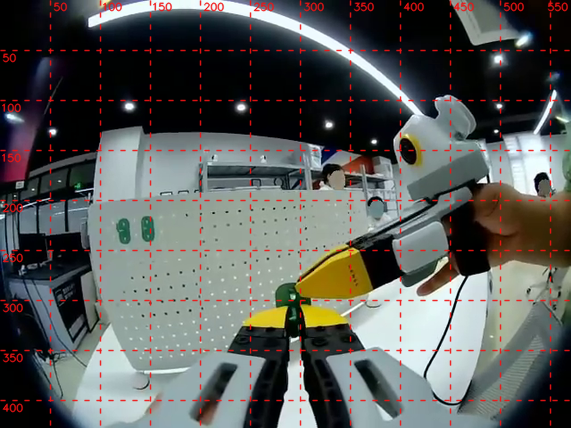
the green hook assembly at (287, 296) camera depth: 124 mm.
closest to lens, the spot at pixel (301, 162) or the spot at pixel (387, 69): The spot at pixel (387, 69).
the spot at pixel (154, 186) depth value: 2154 mm.
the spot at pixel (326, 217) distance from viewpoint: 474 mm.
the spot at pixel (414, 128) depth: 110 mm.
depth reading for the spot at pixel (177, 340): 266 mm.
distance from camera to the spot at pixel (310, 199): 449 mm.
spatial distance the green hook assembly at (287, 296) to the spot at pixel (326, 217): 367 mm.
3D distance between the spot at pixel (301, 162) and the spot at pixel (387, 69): 2133 mm.
